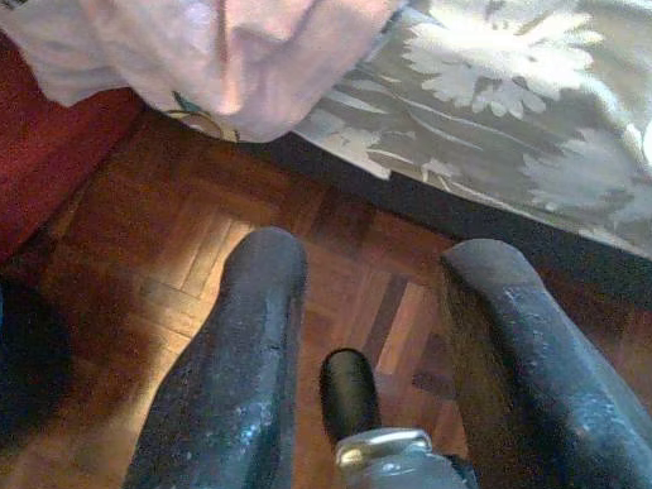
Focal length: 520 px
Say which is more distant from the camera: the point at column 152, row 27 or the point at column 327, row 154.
point at column 327, row 154
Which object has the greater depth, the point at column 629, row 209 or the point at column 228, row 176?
point at column 228, row 176
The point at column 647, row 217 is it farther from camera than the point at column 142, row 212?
nope
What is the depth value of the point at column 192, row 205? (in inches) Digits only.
27.6
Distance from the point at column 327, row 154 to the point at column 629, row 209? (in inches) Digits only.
12.3
